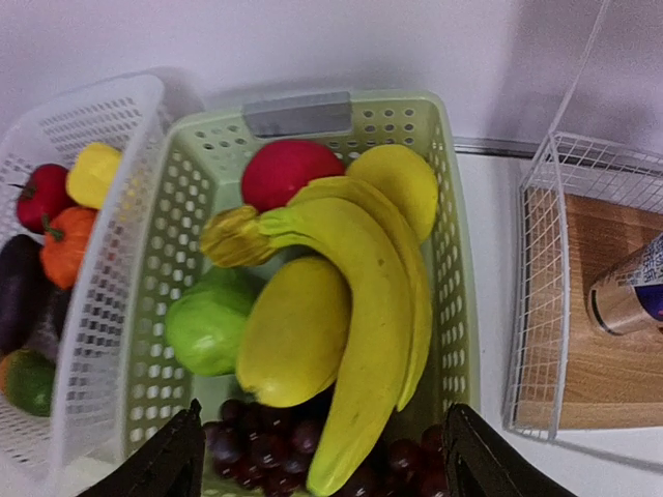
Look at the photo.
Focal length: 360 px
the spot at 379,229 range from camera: 176 mm
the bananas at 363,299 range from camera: 159 mm
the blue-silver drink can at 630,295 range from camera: 167 mm
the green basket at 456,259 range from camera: 196 mm
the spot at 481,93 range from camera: 267 mm
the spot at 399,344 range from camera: 149 mm
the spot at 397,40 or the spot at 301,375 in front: The spot at 301,375
